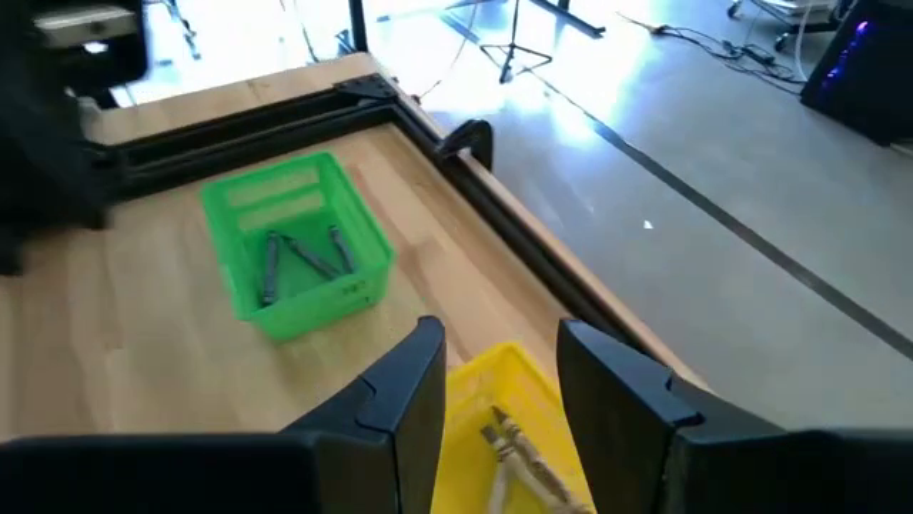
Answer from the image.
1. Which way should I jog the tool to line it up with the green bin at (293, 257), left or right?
Left
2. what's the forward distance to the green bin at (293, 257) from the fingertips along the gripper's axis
About 11.0 in
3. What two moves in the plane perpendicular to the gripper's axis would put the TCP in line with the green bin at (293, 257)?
Left 6.3 in; down 3.4 in
